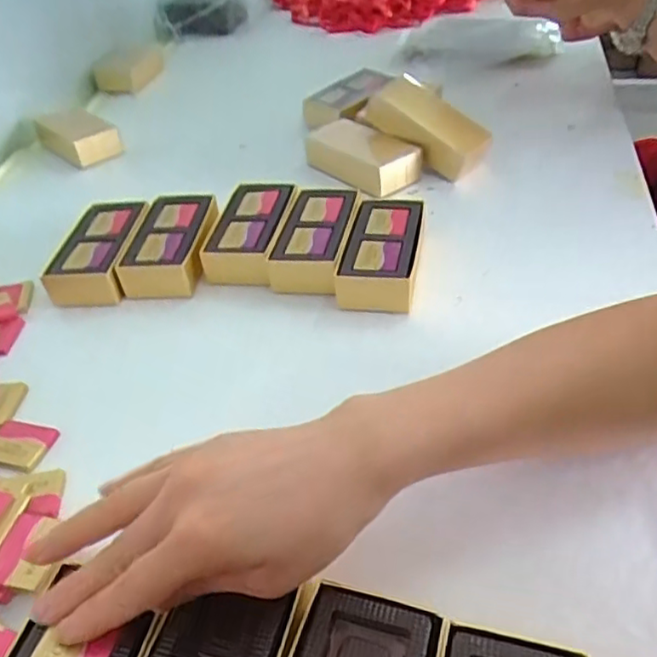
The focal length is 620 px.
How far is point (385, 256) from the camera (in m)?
0.477
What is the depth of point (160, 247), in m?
0.515
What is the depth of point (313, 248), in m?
0.499
